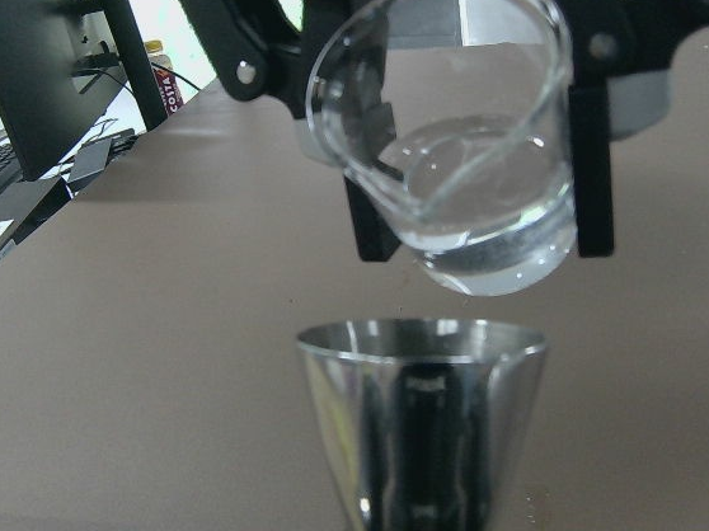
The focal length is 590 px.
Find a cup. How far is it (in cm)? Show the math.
Position in the image: (445, 121)
Edges: (315, 136), (567, 130)
Apparent size = sqrt((567 - 315)^2 + (136 - 130)^2) = 252 px
Real size: about 5.4 cm
Distance = focal length * real size / apparent size = 590 * 5.4 / 252 = 12.6 cm
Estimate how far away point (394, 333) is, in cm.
13.2
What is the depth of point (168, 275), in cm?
56.0
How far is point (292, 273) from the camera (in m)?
0.54
